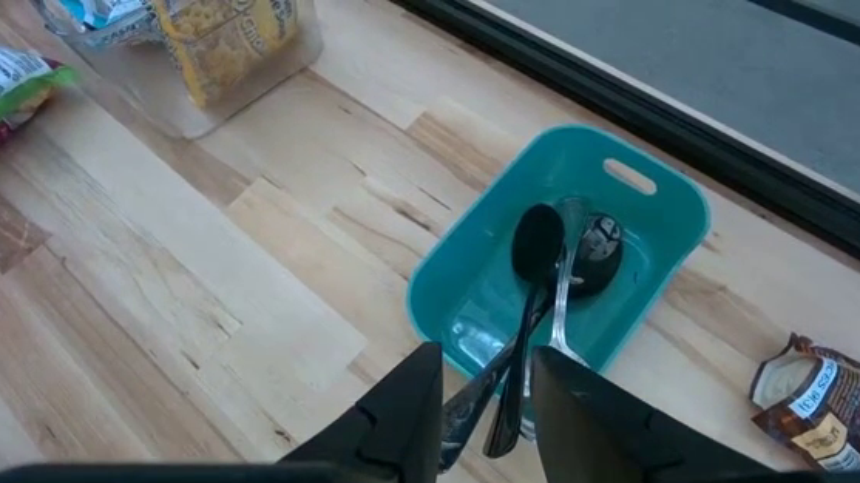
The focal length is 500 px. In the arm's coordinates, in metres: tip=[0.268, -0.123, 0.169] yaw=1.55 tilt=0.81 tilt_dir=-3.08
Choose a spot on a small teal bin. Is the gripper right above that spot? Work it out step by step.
Small teal bin: at (467, 290)
Going straight down, the gripper lands at: (490, 440)
Offset right in the image: about -0.010 m
Offset up in the image: about 0.094 m
Image right, in the arm's axes = (cos(yaw), sin(yaw)) = (cos(1.55), sin(1.55)) = (0.021, 1.000)
Image up, in the arm's axes = (-sin(yaw), cos(yaw)) = (-1.000, 0.021)
Move = offset right * image right + offset up * image up = -0.010 * (0.021, 1.000) + 0.094 * (-1.000, 0.021) = (-0.094, -0.008) m
Target = tip + move = (0.268, -0.123) + (-0.094, -0.008) = (0.174, -0.131) m
Distance to move = sqrt((-0.094)^2 + (-0.008)^2) = 0.094 m
Lined up (within 0.02 m)? 0.094 >= 0.02, so no
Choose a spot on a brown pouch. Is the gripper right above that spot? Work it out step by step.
Brown pouch: at (848, 415)
Going straight down, the gripper lands at: (490, 440)
Offset right in the image: about 0.177 m
Offset up in the image: about 0.015 m
Image right, in the arm's axes = (cos(yaw), sin(yaw)) = (cos(1.55), sin(1.55)) = (0.021, 1.000)
Image up, in the arm's axes = (-sin(yaw), cos(yaw)) = (-1.000, 0.021)
Move = offset right * image right + offset up * image up = 0.177 * (0.021, 1.000) + 0.015 * (-1.000, 0.021) = (-0.011, 0.177) m
Target = tip + move = (0.268, -0.123) + (-0.011, 0.177) = (0.257, 0.054) m
Distance to move = sqrt((-0.011)^2 + 0.177^2) = 0.177 m
Lined up (within 0.02 m)? 0.177 >= 0.02, so no
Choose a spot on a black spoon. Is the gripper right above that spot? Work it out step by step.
Black spoon: at (539, 236)
Going straight down, the gripper lands at: (490, 440)
Offset right in the image: about 0.034 m
Offset up in the image: about 0.122 m
Image right, in the arm's axes = (cos(yaw), sin(yaw)) = (cos(1.55), sin(1.55)) = (0.021, 1.000)
Image up, in the arm's axes = (-sin(yaw), cos(yaw)) = (-1.000, 0.021)
Move = offset right * image right + offset up * image up = 0.034 * (0.021, 1.000) + 0.122 * (-1.000, 0.021) = (-0.121, 0.037) m
Target = tip + move = (0.268, -0.123) + (-0.121, 0.037) = (0.147, -0.086) m
Distance to move = sqrt((-0.121)^2 + 0.037^2) = 0.127 m
Lined up (within 0.02 m)? 0.127 >= 0.02, so no
